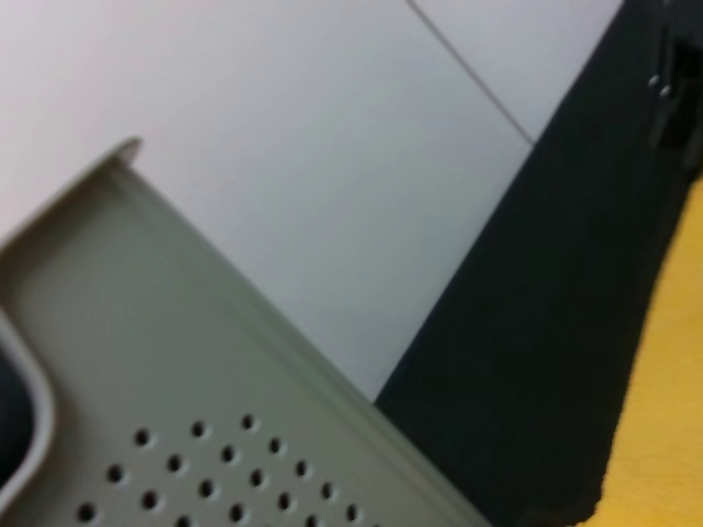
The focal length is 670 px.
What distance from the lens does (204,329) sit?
7.11 inches

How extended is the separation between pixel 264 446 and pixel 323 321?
0.851 feet

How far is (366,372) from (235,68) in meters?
0.220

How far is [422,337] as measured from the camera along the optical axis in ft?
1.490

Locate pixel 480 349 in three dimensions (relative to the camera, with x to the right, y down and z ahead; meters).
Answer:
(0.089, 0.054, 0.440)

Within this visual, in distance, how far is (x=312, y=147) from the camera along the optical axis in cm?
45.9

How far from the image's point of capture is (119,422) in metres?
0.158

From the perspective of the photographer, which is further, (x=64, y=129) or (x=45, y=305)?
(x=64, y=129)

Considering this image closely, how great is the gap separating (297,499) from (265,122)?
0.315 meters

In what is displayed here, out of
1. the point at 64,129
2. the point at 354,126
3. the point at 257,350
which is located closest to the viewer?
the point at 257,350

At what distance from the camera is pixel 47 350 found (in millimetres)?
152

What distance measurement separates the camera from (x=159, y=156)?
0.415 m

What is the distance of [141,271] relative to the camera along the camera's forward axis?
17.5 centimetres

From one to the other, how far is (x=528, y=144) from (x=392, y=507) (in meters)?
0.409

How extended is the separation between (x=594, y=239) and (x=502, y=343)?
111 millimetres

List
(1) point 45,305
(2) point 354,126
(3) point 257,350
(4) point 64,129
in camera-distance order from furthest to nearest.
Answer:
(2) point 354,126
(4) point 64,129
(3) point 257,350
(1) point 45,305

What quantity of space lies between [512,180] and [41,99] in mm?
335

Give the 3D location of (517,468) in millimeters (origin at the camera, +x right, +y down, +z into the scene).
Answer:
(111, 129, 430)

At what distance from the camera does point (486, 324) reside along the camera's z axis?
17.52 inches

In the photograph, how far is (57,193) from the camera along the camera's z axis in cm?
16.3

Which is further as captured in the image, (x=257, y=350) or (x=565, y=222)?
(x=565, y=222)

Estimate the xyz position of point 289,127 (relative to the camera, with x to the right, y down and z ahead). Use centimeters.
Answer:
(-3.7, -9.5, 45.4)
